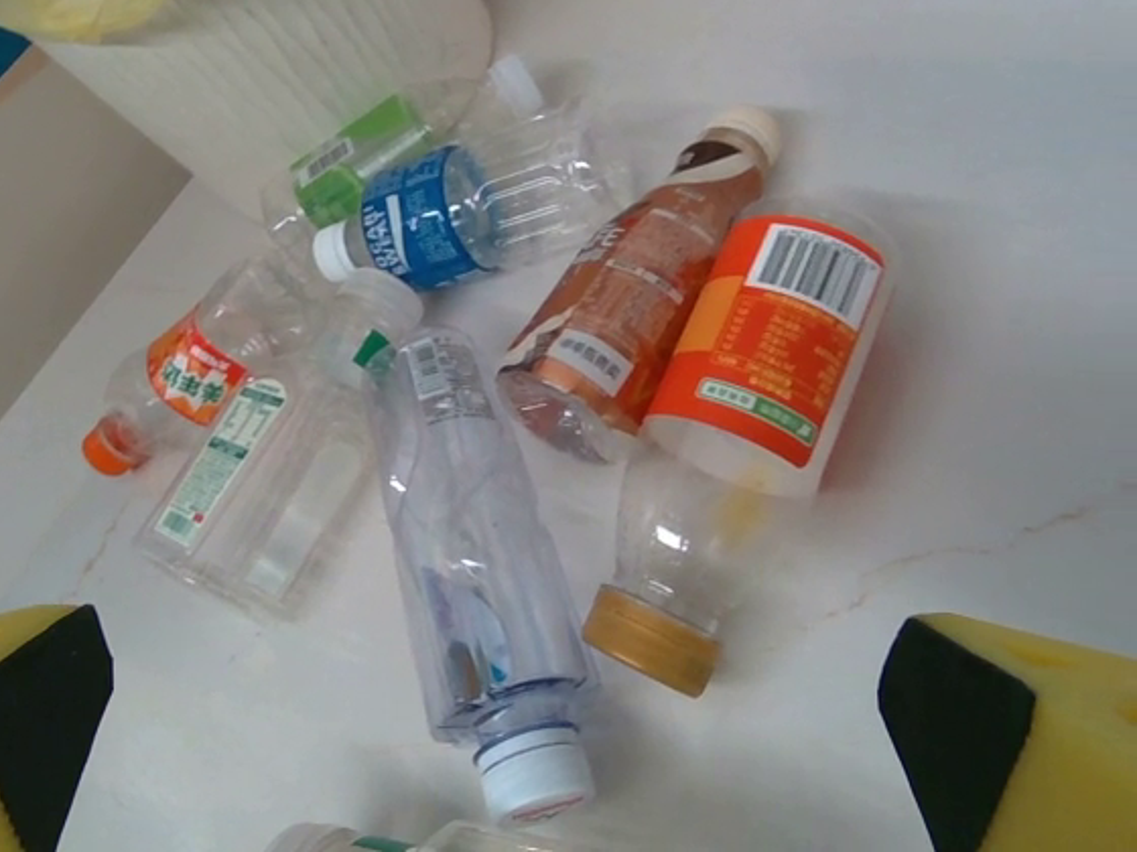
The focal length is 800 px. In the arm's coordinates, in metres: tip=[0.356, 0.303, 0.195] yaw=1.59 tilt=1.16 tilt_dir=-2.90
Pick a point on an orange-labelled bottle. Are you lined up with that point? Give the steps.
Orange-labelled bottle: pixel (762, 378)
Going straight down, the gripper lands at: (783, 826)
Gap right in the image ≈ 0.027 m, after correcting for the viewing angle (in raw pixels, the point is left of the landing spot)
Gap up in the image ≈ 0.108 m
Image right, in the arm's axes = (cos(yaw), sin(yaw)) = (cos(1.59), sin(1.59)) = (-0.019, 1.000)
Image up, in the arm's axes = (-sin(yaw), cos(yaw)) = (-1.000, -0.019)
Move = gap right × image right + gap up × image up = 0.027 × (-0.019, 1.000) + 0.108 × (-1.000, -0.019) = (-0.109, 0.025) m
Goal = tip + move = (0.356, 0.303) + (-0.109, 0.025) = (0.247, 0.328) m
Length of the move = √((-0.109)² + 0.025²) = 0.112 m
Lined up (within 0.02 m)? 0.112 ≥ 0.02, so no
